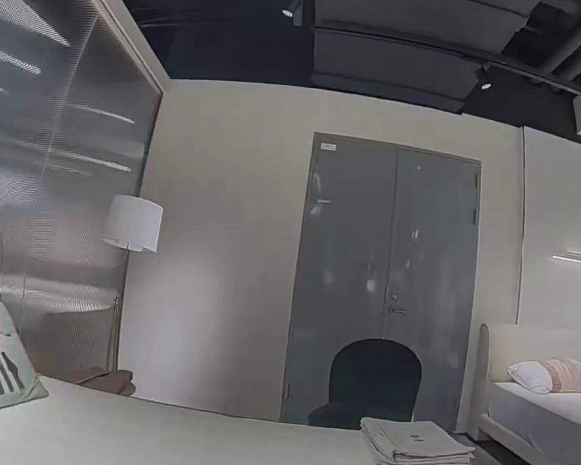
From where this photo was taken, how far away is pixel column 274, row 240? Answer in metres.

About 2.97 metres from the camera.

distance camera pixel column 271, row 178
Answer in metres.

3.06 metres from the camera.

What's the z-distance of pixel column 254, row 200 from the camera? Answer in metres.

The camera is 3.03 metres from pixel column 254, row 200.

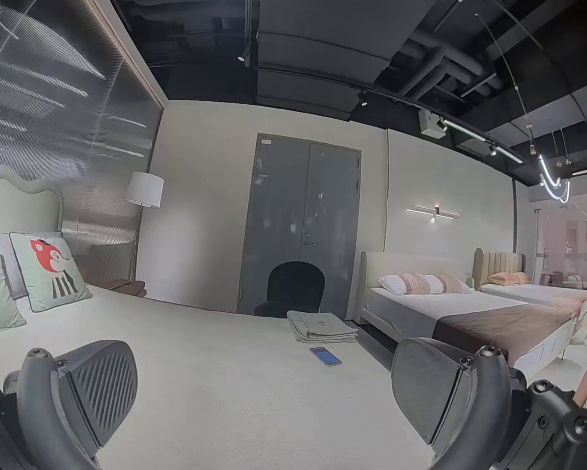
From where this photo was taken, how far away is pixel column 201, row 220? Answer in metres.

About 2.76 metres from the camera.

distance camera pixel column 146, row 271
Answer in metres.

2.61 metres from the camera.

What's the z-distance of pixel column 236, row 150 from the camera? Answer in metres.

The camera is 2.86 metres from pixel column 236, row 150.

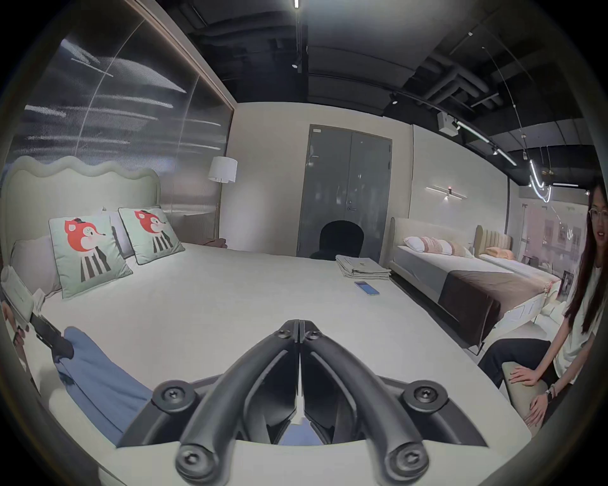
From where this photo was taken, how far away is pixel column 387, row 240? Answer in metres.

About 2.90 metres from the camera.

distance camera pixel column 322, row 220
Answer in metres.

2.86 metres from the camera.

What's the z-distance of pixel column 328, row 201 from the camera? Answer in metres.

The camera is 2.80 metres from pixel column 328, row 201.

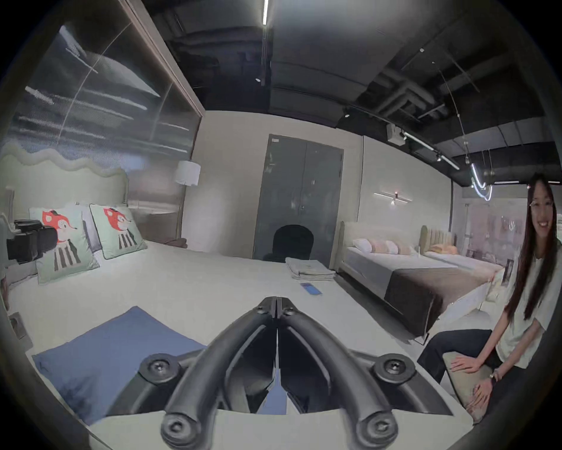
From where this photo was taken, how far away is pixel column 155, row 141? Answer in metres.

About 1.57 metres from the camera.

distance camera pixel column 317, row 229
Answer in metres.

3.00 metres from the camera.

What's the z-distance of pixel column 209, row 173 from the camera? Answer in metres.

The camera is 2.72 metres from pixel column 209, row 173.

